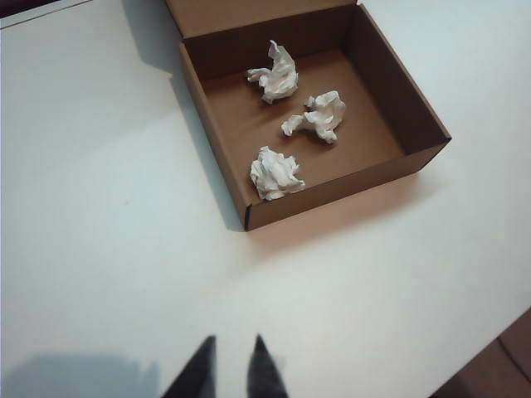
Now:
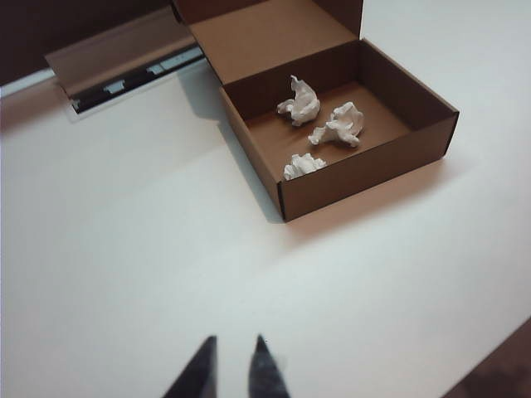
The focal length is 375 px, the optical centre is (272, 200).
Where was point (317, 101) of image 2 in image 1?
[296, 76]
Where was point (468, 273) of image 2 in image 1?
[422, 311]
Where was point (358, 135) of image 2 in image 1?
[335, 129]
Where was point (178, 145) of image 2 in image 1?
[119, 103]
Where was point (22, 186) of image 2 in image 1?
out of view
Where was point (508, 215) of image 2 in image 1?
[467, 250]
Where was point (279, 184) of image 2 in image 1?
[248, 208]
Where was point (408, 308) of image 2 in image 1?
[362, 345]
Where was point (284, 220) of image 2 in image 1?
[246, 229]
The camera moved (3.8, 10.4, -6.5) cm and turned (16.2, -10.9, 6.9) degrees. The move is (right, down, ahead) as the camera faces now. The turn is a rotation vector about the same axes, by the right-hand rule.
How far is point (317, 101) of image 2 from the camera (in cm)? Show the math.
In image 1: (296, 76)
Lens distortion: small
With the camera's turn undone = (296, 76) rotated by (-16.2, 10.9, -6.9) degrees = (358, 178)
Disparity in y = 178 - 101 = 77 px
Pixels from centre = 178 - 200 = -22 px
Depth = (focal length · move down - pixels from centre · move ahead) / disparity = (375 · 10.4 - (-22) · (-6.5)) / 77 = (3900 - 143) / 77 = 3757 / 77 = 48.8 cm
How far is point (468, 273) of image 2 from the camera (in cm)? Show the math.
In image 1: (422, 311)
Lens distortion: small
With the camera's turn undone = (422, 311) rotated by (-16.2, 10.9, -6.9) degrees = (566, 433)
Disparity in y = 433 - 273 = 160 px
Pixels from centre = 433 - 200 = 233 px
Depth = (focal length · move down - pixels from centre · move ahead) / disparity = (375 · 10.4 - 233 · (-6.5)) / 160 = (3900 - (-1514.5)) / 160 = 5414.5 / 160 = 33.8 cm
